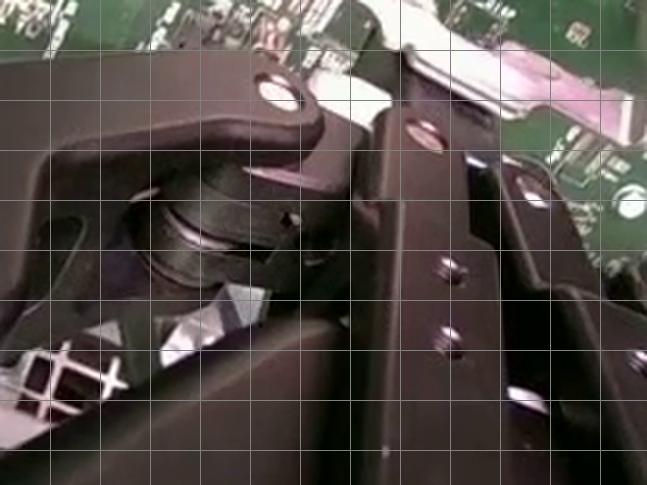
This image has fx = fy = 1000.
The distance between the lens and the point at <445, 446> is 7.3 centimeters.
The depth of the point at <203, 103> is 10.4 centimeters.
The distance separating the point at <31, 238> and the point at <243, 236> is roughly 3.6 centimeters.
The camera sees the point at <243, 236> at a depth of 11.1 centimeters.
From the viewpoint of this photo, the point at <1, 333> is 7.2 centimeters away.
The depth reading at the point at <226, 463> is 7.2 centimeters.
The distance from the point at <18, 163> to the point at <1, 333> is 1.7 centimeters.
